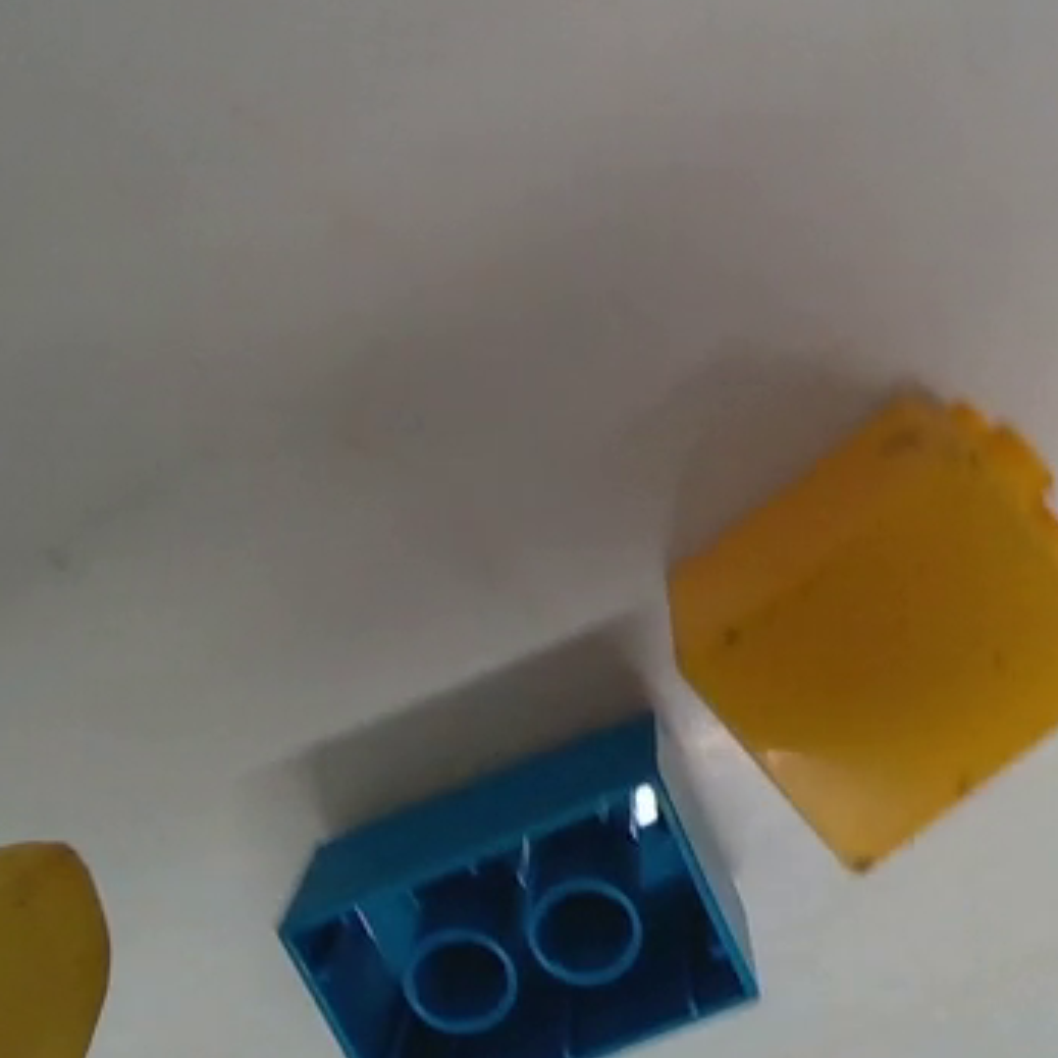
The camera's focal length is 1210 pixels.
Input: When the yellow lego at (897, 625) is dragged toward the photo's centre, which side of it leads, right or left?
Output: left
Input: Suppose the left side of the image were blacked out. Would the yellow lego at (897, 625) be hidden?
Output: no
